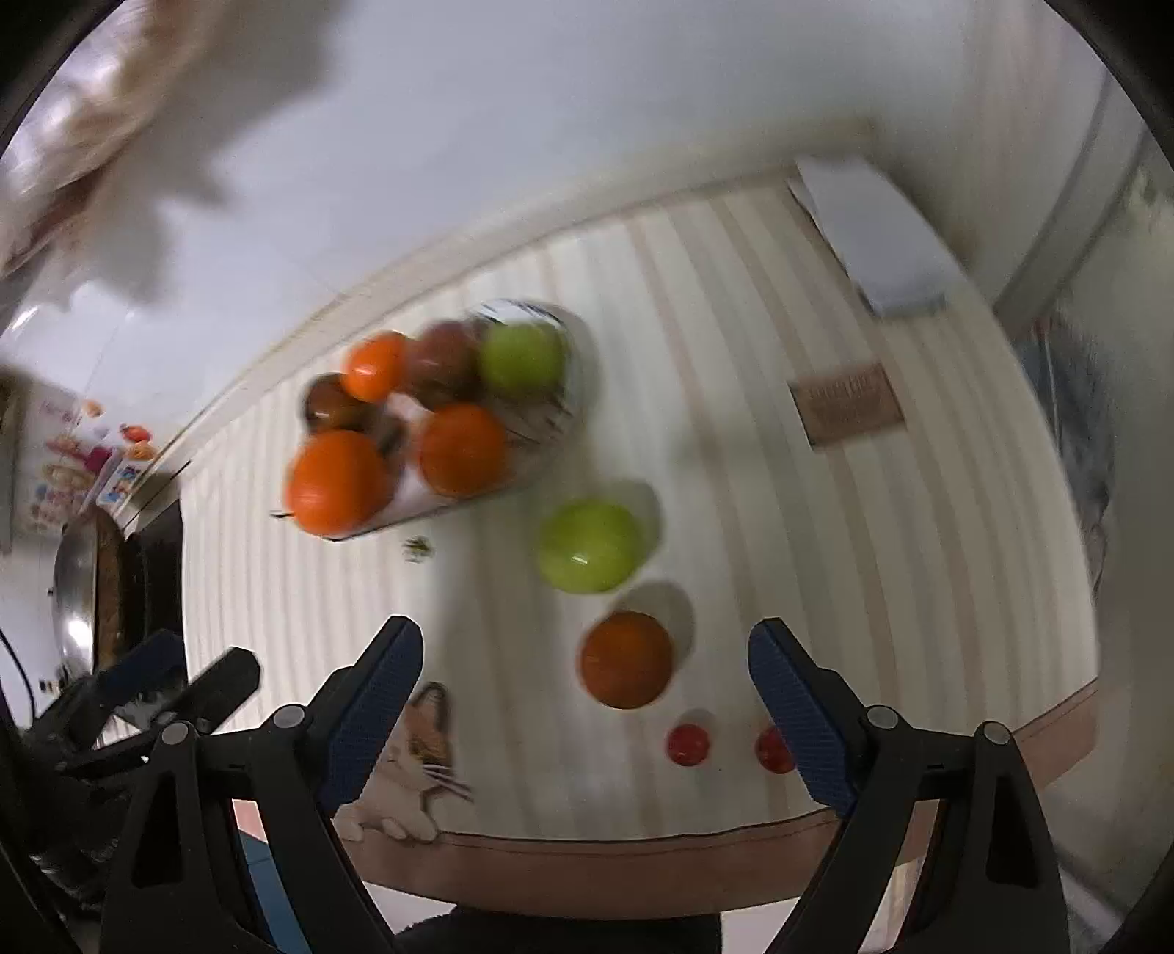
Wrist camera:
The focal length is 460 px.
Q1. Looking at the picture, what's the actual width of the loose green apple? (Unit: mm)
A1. 57

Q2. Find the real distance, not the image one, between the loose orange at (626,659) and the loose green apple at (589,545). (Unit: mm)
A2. 64

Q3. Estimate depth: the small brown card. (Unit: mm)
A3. 255

